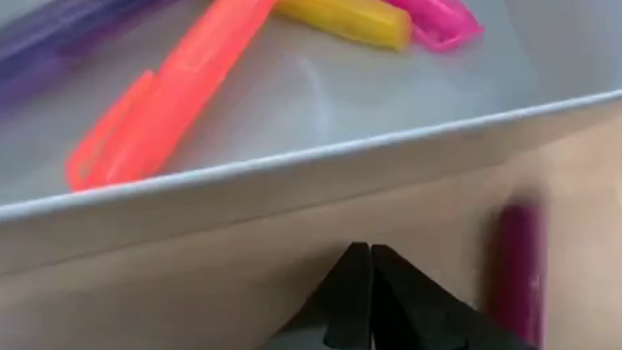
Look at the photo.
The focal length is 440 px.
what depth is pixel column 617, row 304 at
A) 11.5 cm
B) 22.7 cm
A)

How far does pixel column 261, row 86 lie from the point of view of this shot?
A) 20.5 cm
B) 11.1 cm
B)

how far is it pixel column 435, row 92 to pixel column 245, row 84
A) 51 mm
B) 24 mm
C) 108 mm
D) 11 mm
A)

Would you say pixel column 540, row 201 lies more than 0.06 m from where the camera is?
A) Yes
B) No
A)

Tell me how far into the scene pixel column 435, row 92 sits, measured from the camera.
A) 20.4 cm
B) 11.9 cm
B)

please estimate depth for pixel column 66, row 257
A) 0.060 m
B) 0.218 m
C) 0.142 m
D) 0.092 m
D)

